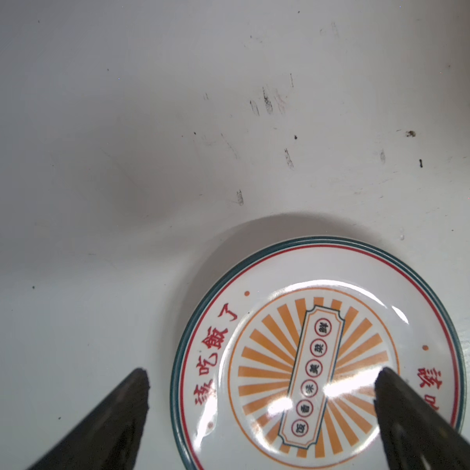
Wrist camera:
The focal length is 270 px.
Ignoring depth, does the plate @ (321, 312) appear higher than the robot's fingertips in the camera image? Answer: yes
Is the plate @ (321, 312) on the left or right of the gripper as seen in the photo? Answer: right
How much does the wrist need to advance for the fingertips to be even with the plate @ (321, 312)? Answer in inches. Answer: 3
